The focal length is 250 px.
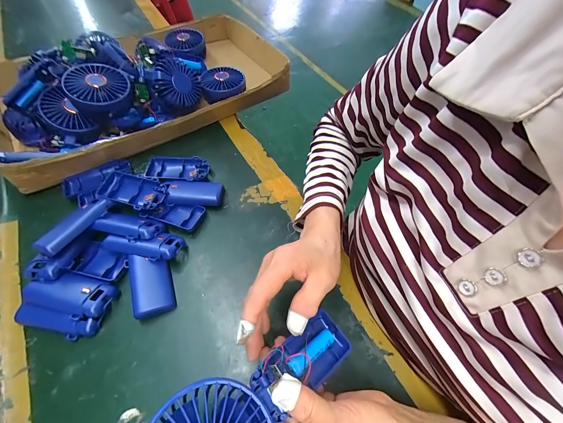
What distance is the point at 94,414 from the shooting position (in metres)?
0.25

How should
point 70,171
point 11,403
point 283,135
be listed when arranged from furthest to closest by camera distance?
point 283,135, point 70,171, point 11,403

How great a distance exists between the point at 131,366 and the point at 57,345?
0.291 ft

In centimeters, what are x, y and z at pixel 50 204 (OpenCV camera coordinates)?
(-34.8, -1.0, 38.3)

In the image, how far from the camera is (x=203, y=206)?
0.37 metres

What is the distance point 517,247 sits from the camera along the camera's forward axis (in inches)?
6.38

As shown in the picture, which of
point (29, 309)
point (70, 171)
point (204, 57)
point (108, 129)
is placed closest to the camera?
point (29, 309)

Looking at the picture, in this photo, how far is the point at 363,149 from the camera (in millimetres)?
352

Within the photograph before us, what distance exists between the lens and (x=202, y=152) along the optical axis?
434mm

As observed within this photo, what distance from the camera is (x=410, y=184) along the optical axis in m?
0.21

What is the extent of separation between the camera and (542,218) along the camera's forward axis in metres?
0.15

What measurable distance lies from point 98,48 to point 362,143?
0.50 metres

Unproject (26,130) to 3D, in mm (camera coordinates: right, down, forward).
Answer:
(-411, -131, 410)

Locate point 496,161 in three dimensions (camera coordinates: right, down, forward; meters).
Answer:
(0.137, -0.031, 0.162)

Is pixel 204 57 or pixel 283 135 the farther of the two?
pixel 283 135

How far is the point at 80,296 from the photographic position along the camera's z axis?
0.29m

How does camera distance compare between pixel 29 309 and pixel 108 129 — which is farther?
pixel 108 129

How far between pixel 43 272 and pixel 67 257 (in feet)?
0.09

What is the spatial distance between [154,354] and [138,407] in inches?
1.80

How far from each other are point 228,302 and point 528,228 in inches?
11.15

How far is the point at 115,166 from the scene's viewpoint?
41.4 cm

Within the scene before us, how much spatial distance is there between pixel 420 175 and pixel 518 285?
0.10 meters

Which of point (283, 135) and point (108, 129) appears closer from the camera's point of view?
point (108, 129)
